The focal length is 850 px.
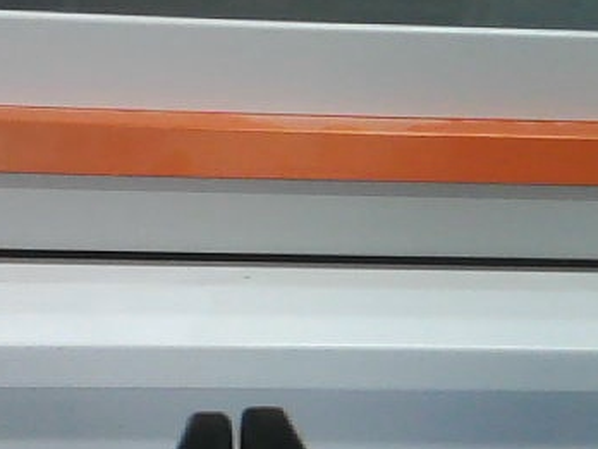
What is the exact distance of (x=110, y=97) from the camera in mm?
338

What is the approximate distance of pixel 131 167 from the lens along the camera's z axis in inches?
12.86

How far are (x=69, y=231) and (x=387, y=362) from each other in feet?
0.47

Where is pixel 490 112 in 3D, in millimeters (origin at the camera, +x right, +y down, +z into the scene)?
(80, -47, 361)

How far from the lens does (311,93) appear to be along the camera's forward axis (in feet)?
1.14

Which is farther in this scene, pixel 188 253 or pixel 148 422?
pixel 188 253

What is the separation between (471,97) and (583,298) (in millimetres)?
96

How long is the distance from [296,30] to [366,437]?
16.8 centimetres

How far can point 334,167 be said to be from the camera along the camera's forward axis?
338mm

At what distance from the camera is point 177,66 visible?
337mm

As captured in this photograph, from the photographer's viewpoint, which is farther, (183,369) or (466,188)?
(466,188)

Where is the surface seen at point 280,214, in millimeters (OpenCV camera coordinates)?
(-8, -4, 357)

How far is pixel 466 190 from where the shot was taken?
361mm

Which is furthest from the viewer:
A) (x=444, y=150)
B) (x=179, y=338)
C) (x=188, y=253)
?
(x=188, y=253)

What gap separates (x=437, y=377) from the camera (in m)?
0.33

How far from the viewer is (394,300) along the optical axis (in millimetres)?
348

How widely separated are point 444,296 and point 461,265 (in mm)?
31

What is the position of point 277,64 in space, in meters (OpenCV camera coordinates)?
(-0.009, -0.064, 0.342)

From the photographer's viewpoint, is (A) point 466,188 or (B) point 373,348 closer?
(B) point 373,348

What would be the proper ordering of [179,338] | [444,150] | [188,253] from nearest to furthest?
[179,338]
[444,150]
[188,253]

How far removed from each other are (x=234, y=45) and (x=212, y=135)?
3.9cm

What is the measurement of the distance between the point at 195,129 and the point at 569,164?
0.498ft

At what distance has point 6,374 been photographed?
0.31 meters
